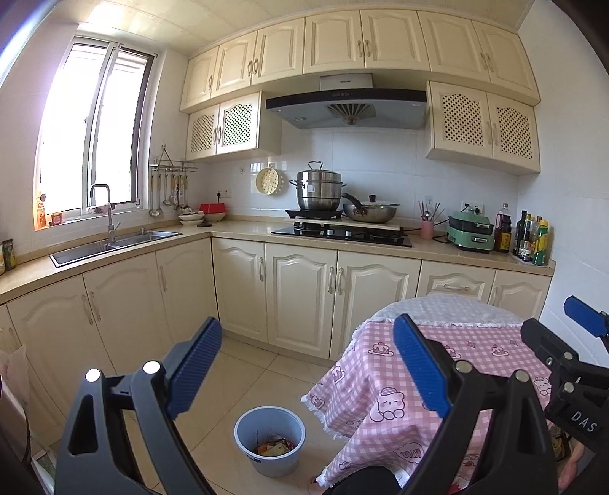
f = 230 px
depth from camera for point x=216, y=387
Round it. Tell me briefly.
The z-distance from the camera to point x=216, y=387 is 110 cm.
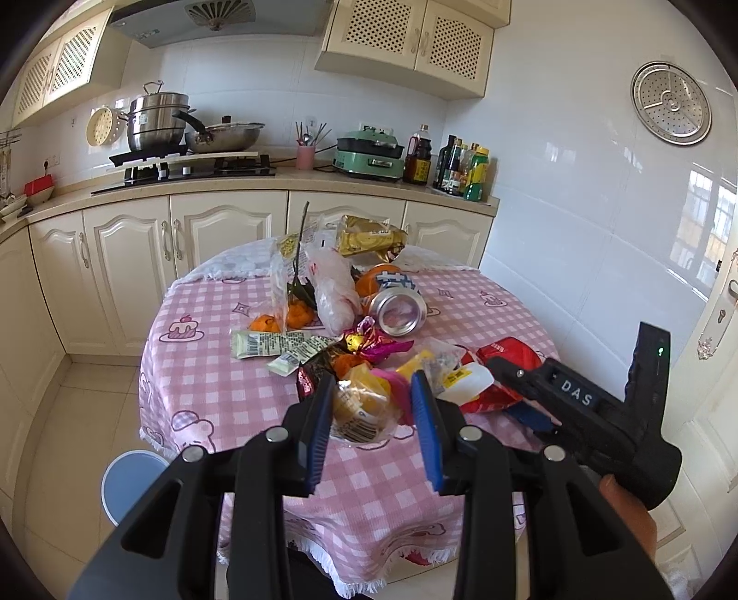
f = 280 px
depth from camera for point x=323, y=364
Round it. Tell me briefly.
The z-distance from the camera to point x=323, y=364 is 25 cm.
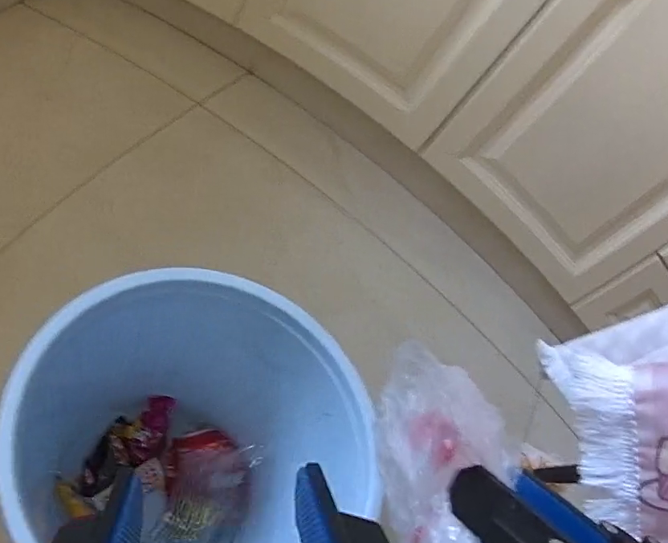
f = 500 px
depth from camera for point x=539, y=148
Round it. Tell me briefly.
The z-distance from the camera to point x=539, y=148 is 75 cm.
